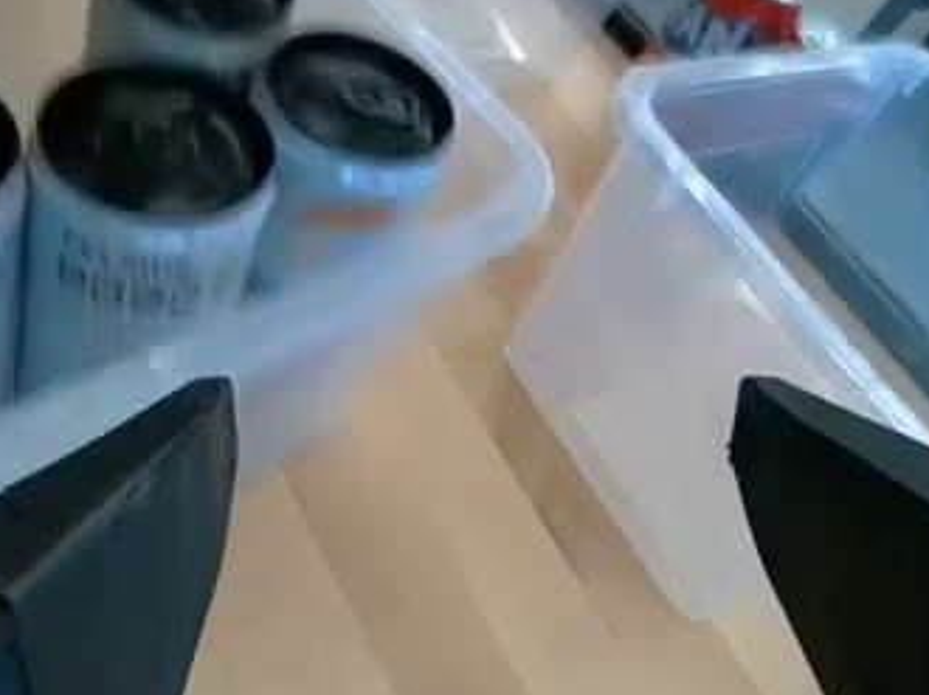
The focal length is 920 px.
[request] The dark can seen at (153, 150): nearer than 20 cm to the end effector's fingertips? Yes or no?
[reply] yes
